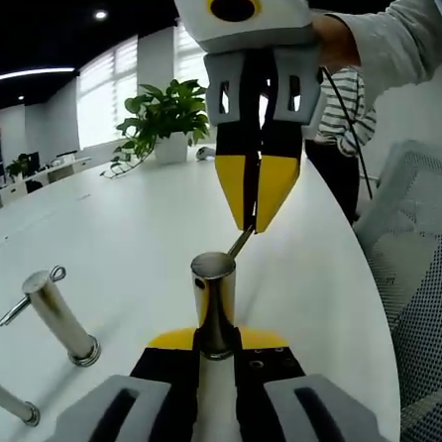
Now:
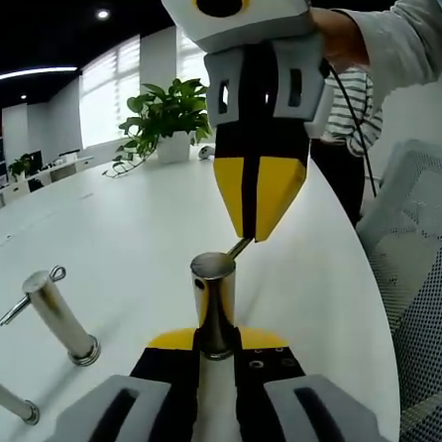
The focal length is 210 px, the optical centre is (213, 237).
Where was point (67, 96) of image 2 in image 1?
[65, 97]
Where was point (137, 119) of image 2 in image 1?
[134, 120]
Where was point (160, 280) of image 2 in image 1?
[159, 281]
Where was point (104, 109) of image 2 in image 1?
[102, 110]
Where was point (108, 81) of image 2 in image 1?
[106, 82]
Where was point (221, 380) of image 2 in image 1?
[221, 380]
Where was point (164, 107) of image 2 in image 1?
[161, 108]
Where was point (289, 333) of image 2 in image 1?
[289, 333]
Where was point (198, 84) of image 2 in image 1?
[196, 85]
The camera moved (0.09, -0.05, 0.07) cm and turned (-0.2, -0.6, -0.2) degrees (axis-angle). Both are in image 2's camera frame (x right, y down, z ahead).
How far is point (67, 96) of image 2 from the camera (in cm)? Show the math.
In image 1: (65, 97)
Lens distortion: too large to triangulate
Estimated depth: about 286.0 cm
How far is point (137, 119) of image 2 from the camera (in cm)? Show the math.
In image 1: (134, 120)
Lens distortion: too large to triangulate
Estimated depth: about 64.0 cm
